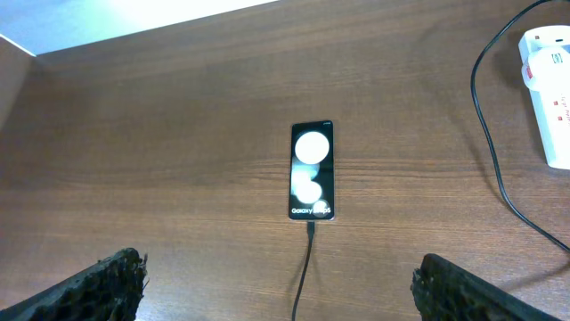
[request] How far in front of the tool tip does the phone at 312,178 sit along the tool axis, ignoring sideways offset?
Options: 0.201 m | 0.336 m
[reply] 0.336 m
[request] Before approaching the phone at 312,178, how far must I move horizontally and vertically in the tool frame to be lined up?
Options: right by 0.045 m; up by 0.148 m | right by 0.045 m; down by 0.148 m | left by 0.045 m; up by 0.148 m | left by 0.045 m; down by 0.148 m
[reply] right by 0.045 m; down by 0.148 m
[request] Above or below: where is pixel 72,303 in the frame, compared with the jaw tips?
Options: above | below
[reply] below
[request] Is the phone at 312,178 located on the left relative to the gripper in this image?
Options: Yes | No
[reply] No
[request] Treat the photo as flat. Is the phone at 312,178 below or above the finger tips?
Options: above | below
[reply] above
